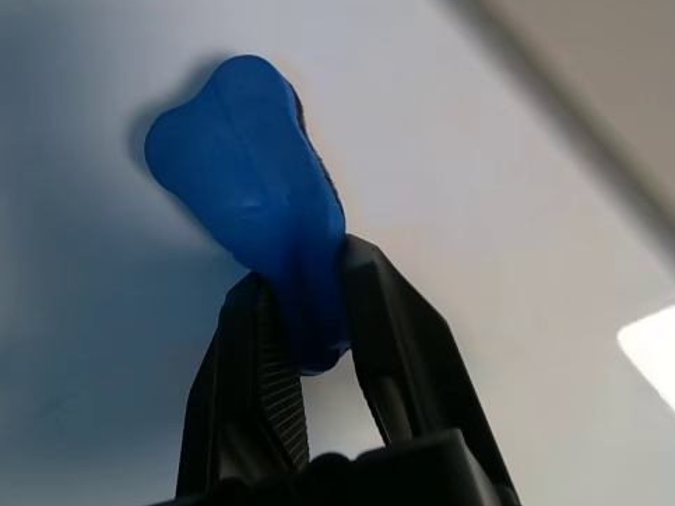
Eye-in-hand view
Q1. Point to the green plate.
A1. I don't see any green plate in this image.

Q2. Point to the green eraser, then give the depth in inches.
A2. I can't find the green eraser in this picture.

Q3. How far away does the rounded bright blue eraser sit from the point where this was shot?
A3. Around 4.7 in.

